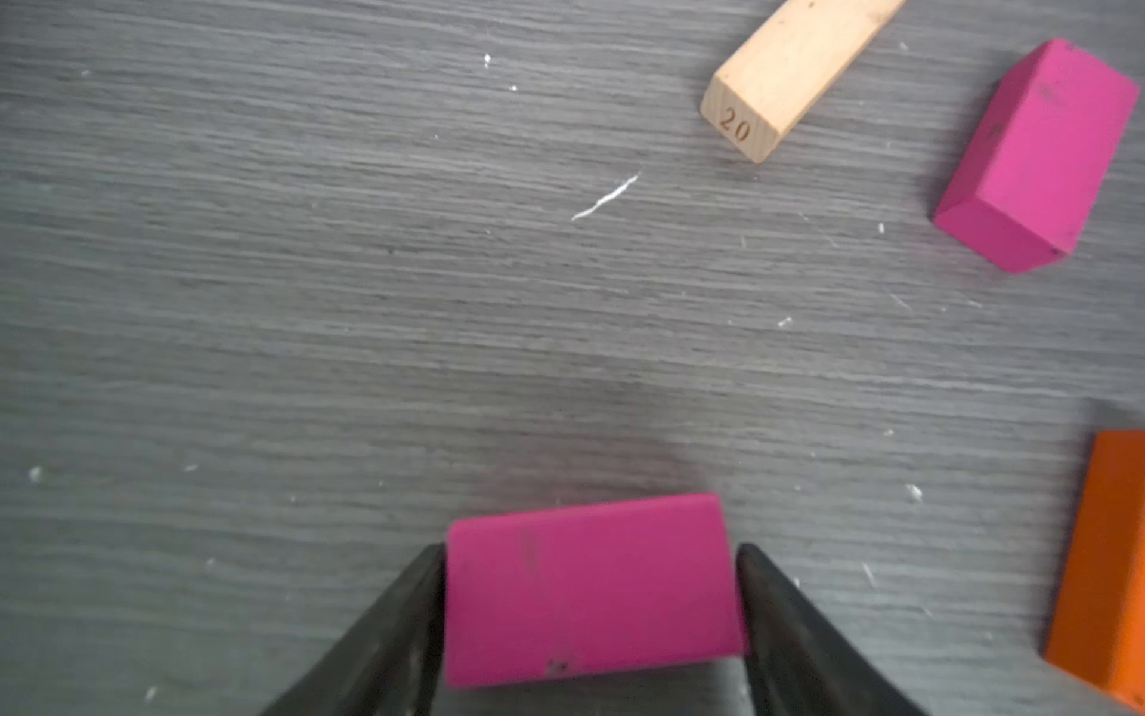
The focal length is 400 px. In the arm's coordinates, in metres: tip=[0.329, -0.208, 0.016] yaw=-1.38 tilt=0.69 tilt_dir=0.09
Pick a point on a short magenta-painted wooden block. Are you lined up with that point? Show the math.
Short magenta-painted wooden block: at (588, 588)
Spot straight below the gripper: (583, 570)
Offset right in the image ≈ -0.001 m
Offset up in the image ≈ 0.002 m
Image right, in the arm's axes = (cos(yaw), sin(yaw)) = (cos(-1.38), sin(-1.38)) = (0.190, -0.982)
Image up, in the arm's axes = (-sin(yaw), cos(yaw)) = (0.982, 0.190)
Move = offset right · image right + offset up · image up = -0.001 · (0.190, -0.982) + 0.002 · (0.982, 0.190) = (0.002, 0.001) m
Target = tip + move = (0.329, -0.208) + (0.002, 0.001) = (0.331, -0.207) m
Length of the move = √(0.002² + 0.001²) = 0.002 m
Lined up (within 0.02 m)? 0.002 < 0.02, so yes
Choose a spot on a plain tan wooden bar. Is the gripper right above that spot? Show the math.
Plain tan wooden bar: at (788, 67)
Spot straight below the gripper: (583, 570)
Offset right in the image ≈ 0.054 m
Offset up in the image ≈ 0.119 m
Image right, in the arm's axes = (cos(yaw), sin(yaw)) = (cos(-1.38), sin(-1.38)) = (0.190, -0.982)
Image up, in the arm's axes = (-sin(yaw), cos(yaw)) = (0.982, 0.190)
Move = offset right · image right + offset up · image up = 0.054 · (0.190, -0.982) + 0.119 · (0.982, 0.190) = (0.127, -0.030) m
Target = tip + move = (0.329, -0.208) + (0.127, -0.030) = (0.456, -0.238) m
Length of the move = √(0.127² + (-0.030)²) = 0.130 m
Lined up (within 0.02 m)? 0.130 ≥ 0.02, so no
